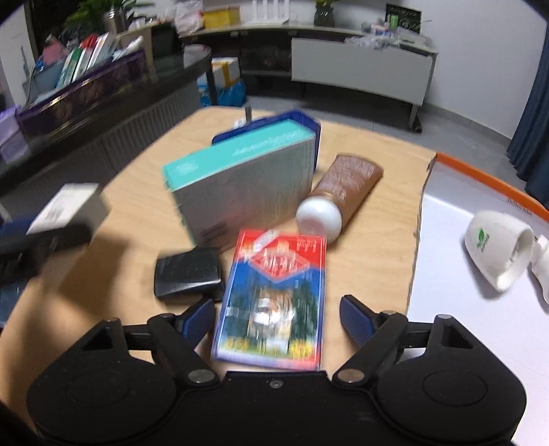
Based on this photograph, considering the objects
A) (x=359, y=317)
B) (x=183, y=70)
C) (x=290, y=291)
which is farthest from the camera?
(x=183, y=70)

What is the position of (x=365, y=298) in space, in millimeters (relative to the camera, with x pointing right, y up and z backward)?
(59, -38, -159)

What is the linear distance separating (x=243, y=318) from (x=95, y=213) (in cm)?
12.1

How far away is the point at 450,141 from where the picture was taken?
107.1 centimetres

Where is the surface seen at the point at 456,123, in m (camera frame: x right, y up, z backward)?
(1.175, 0.774, -1.231)

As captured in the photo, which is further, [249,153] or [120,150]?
[120,150]

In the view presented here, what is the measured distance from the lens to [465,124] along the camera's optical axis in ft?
3.93

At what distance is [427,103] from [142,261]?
176.1cm

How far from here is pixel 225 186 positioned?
143mm

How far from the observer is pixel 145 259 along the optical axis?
0.18 meters

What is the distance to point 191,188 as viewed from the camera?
0.434 feet

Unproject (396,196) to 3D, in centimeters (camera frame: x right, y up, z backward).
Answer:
(11.3, 4.3, -22.0)

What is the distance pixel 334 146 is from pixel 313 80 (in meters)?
0.95

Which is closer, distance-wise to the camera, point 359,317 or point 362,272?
point 359,317

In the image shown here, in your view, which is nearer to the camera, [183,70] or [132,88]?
[132,88]

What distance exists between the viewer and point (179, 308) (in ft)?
0.51

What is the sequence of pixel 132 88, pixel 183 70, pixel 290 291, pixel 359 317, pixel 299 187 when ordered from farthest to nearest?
pixel 183 70 → pixel 132 88 → pixel 299 187 → pixel 290 291 → pixel 359 317

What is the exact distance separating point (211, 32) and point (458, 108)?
154.5 centimetres

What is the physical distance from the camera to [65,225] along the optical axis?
0.12 m

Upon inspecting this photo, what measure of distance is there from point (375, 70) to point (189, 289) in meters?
1.13

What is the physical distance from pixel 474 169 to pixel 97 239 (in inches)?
14.06

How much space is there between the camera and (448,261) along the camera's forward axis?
6.74 inches

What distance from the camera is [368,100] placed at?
1.29 metres
